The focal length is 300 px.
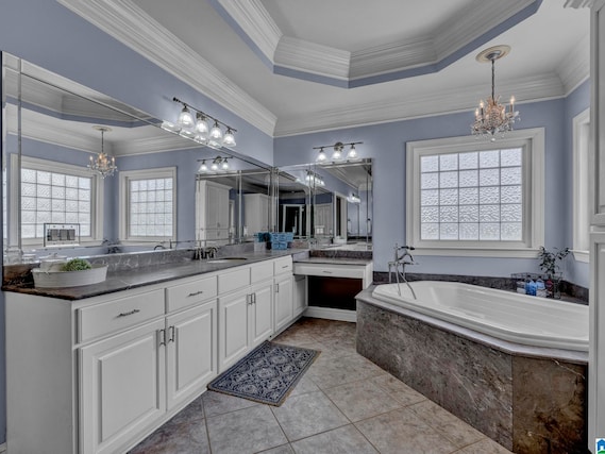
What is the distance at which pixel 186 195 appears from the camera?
2.60m

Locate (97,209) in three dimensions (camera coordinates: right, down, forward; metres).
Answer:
(-1.33, -0.11, 1.91)

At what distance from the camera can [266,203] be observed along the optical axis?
397cm

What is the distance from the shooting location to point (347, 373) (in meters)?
2.41

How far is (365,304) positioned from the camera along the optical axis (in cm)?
269

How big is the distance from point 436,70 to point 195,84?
2.26 meters

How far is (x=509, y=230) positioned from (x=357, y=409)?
8.24 ft

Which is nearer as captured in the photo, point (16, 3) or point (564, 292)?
point (16, 3)

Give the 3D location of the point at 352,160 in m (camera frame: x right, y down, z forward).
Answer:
(0.62, -0.84, 3.75)

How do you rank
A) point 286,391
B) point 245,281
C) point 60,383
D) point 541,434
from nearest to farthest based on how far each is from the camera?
point 60,383
point 541,434
point 286,391
point 245,281

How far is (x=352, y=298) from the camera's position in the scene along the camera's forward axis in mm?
3764

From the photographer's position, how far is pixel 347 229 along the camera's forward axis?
3.91 m

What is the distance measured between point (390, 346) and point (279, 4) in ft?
9.24

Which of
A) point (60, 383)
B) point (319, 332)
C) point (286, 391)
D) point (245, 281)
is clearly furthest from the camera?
point (319, 332)

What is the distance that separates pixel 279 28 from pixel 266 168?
1669 mm

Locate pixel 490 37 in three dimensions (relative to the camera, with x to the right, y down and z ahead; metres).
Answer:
(1.47, -1.48, 2.38)

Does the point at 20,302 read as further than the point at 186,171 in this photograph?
No

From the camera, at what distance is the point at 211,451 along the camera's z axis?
5.12 ft

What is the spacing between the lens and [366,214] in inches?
147

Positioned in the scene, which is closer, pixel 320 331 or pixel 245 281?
pixel 245 281

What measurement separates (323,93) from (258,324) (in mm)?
2541

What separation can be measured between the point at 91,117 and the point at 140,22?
0.80m

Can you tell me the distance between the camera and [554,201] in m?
3.00
